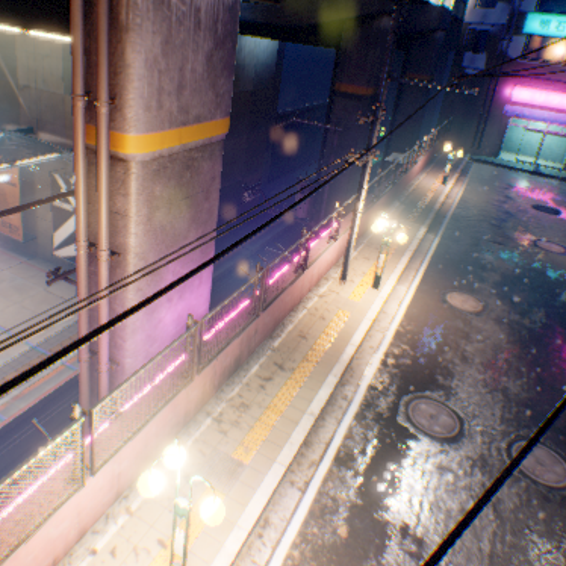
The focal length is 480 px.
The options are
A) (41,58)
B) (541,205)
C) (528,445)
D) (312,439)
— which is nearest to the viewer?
(528,445)

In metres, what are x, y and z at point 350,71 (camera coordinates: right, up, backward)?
(2.76, 8.69, -18.93)

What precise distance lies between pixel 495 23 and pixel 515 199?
13806 mm

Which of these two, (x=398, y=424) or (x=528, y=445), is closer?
(x=528, y=445)

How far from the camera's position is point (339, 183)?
21257mm

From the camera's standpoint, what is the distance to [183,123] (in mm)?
8649

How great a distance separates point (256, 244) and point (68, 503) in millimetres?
24709

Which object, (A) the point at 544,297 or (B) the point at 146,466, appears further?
(A) the point at 544,297

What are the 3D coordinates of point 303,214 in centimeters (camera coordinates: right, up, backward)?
(85, 304, -2053)

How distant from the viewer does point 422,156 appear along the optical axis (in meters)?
27.1

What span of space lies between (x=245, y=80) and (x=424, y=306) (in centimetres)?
1984

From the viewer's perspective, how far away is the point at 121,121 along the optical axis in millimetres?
7611

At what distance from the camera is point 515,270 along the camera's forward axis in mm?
18273

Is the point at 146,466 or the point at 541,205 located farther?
the point at 541,205

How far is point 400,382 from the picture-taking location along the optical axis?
11784 mm

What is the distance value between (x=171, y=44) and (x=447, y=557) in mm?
9305

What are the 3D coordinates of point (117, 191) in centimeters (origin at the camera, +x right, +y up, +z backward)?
(-298, 167, -841)

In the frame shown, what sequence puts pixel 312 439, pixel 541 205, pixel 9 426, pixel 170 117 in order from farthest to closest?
pixel 541 205
pixel 9 426
pixel 312 439
pixel 170 117

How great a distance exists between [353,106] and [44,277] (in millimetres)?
17071

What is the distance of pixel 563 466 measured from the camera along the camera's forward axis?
33.8ft

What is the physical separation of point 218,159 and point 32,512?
7082 millimetres

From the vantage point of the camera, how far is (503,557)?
8.47 m

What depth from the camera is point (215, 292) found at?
2688 centimetres
